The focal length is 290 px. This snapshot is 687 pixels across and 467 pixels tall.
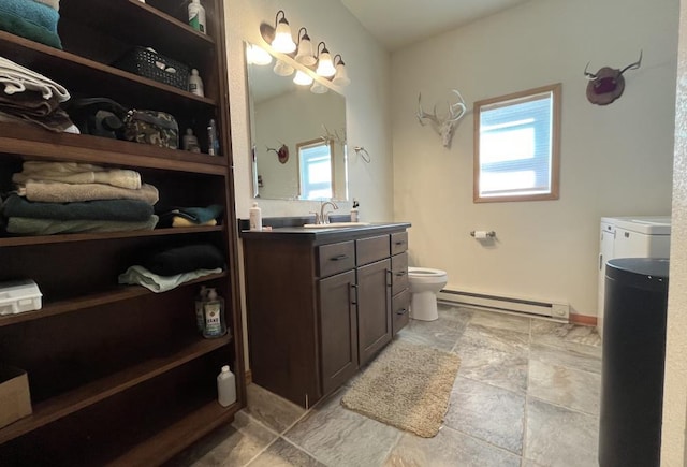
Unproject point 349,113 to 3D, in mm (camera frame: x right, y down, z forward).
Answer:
(50, -1013, 2430)

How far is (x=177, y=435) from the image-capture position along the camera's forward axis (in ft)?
3.68

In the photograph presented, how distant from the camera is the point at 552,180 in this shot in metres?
2.35

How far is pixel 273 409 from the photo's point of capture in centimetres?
142

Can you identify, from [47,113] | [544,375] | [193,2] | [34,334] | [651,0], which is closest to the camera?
[47,113]

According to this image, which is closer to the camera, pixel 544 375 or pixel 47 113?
pixel 47 113

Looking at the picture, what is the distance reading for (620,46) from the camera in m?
2.06

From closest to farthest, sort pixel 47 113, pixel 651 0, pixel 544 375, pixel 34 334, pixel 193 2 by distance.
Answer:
pixel 47 113
pixel 34 334
pixel 193 2
pixel 544 375
pixel 651 0

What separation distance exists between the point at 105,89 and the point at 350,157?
65.7 inches

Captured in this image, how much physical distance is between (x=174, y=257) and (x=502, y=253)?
257cm

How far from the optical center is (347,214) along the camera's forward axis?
2408mm

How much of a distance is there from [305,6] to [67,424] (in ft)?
8.41

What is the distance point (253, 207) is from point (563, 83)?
2532mm

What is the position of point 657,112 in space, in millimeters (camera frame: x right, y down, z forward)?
(2158, -834, 1982)

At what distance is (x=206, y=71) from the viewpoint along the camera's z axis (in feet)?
4.23

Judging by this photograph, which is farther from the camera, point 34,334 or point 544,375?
point 544,375

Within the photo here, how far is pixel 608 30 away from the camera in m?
2.09

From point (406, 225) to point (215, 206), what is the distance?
130 centimetres

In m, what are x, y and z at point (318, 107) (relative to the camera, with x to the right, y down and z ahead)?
(-0.19, -0.92, 2.12)

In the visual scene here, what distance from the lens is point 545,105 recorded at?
7.75 ft

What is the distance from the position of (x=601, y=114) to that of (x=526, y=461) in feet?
7.81

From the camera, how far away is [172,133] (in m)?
1.17

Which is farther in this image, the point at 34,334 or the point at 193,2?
the point at 193,2
